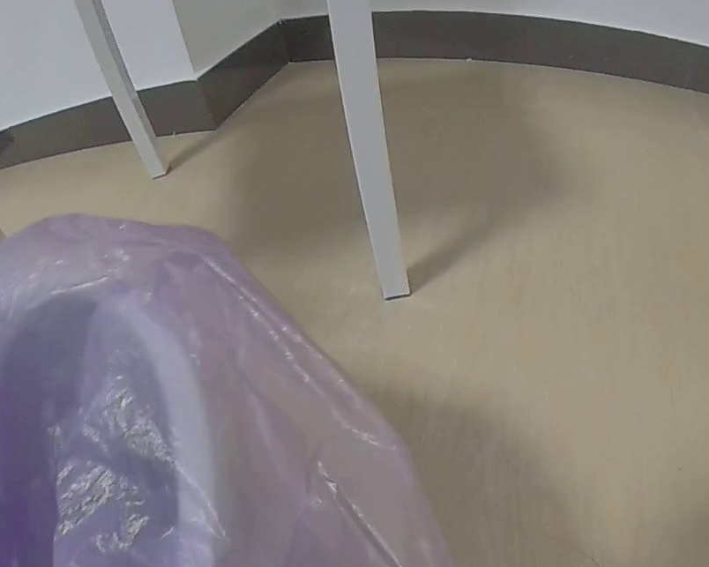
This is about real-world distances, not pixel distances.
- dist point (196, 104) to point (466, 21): 49.0 cm
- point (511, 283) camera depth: 44.5 cm
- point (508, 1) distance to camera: 78.9 cm
